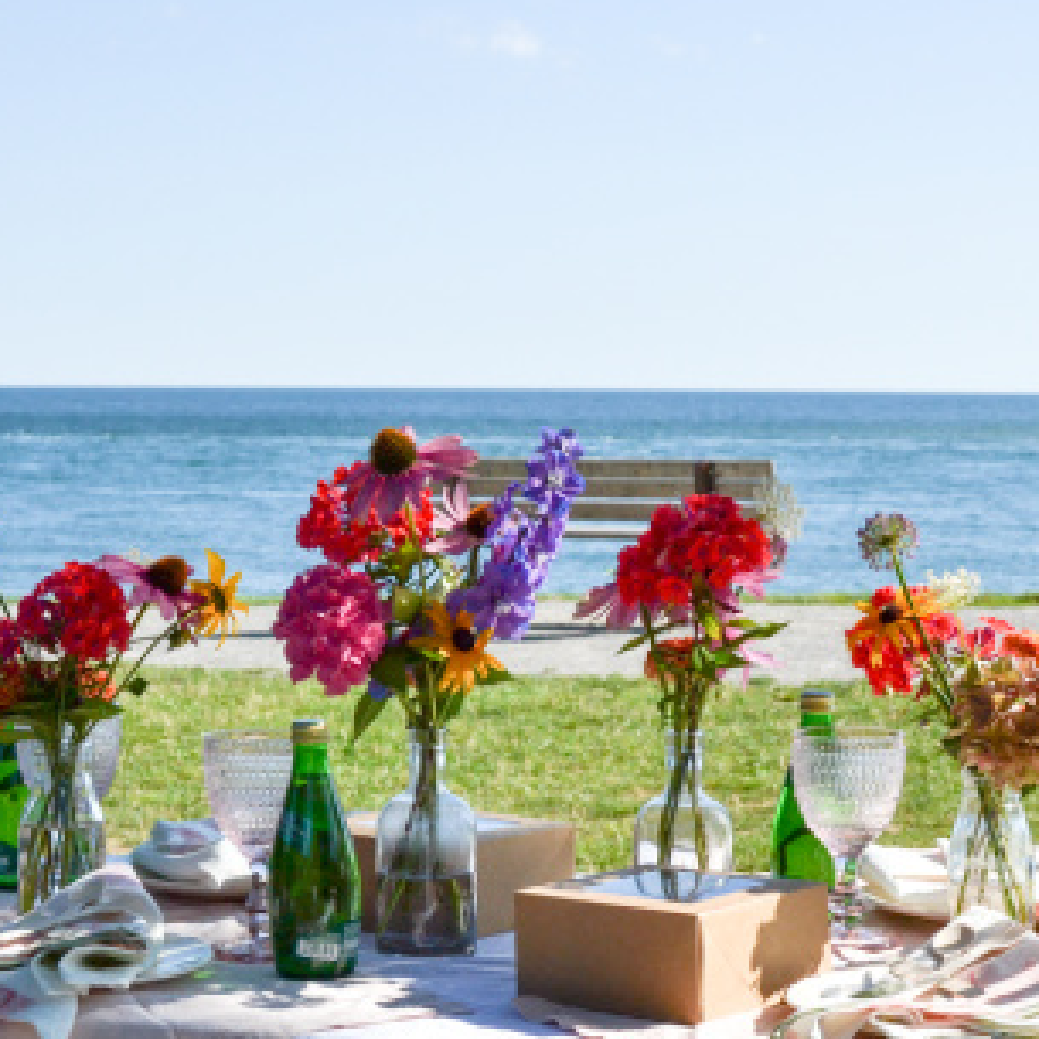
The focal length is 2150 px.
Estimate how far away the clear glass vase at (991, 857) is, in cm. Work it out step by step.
Endpoints: (967, 768), (967, 911)
Real span ≈ 14.1 cm
Apparent span = 911 - 768 = 143 px
Distance from the camera = focal length * real span / apparent span = 2150 * 14.1 / 143 = 212.0 cm
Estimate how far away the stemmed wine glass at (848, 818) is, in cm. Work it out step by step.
Endpoints: (844, 729), (841, 947)
Real span ≈ 21.2 cm
Apparent span = sqrt((844 - 841)^2 + (947 - 729)^2) = 218 px
Distance from the camera = focal length * real span / apparent span = 2150 * 21.2 / 218 = 209.1 cm
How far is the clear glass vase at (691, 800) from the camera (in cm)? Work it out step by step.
Endpoints: (673, 729), (673, 868)
Real span ≈ 13.6 cm
Apparent span = 868 - 729 = 139 px
Distance from the camera = focal length * real span / apparent span = 2150 * 13.6 / 139 = 210.4 cm
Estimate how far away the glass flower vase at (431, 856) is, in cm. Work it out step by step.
Endpoints: (425, 728), (425, 956)
Real span ≈ 22.5 cm
Apparent span = 956 - 728 = 228 px
Distance from the camera = focal length * real span / apparent span = 2150 * 22.5 / 228 = 212.2 cm
